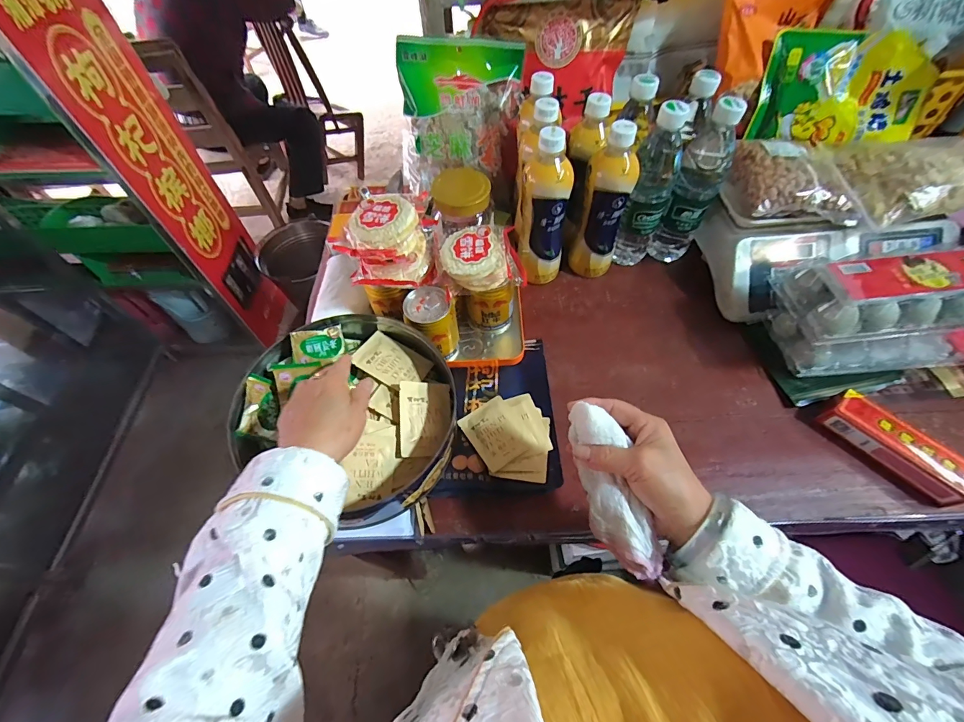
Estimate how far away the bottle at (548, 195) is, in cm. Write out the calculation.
Endpoints: (557, 126), (531, 284)
Physical size ≈ 20.7 cm
Size in the image = sqrt((557 - 531)^2 + (284 - 126)^2) = 160 px
Focal length ≈ 410 px
Depth = focal length * physical size / size in the image = 410 * 20.7 / 160 = 53.0 cm
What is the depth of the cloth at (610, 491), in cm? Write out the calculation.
Endpoints: (587, 402), (638, 579)
Physical size ≈ 14.8 cm
Size in the image = sqrt((638 - 587)^2 + (579 - 402)^2) = 184 px
Depth = focal length * physical size / size in the image = 410 * 14.8 / 184 = 33.0 cm
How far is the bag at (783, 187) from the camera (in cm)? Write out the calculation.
Endpoints: (720, 192), (854, 201)
Physical size ≈ 16.8 cm
Size in the image = sqrt((854 - 720)^2 + (201 - 192)^2) = 134 px
Depth = focal length * physical size / size in the image = 410 * 16.8 / 134 = 51.4 cm
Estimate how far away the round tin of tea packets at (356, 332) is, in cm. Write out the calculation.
Endpoints: (228, 421), (454, 421)
Physical size ≈ 24.8 cm
Size in the image = 454 - 228 = 226 px
Depth = focal length * physical size / size in the image = 410 * 24.8 / 226 = 45.0 cm
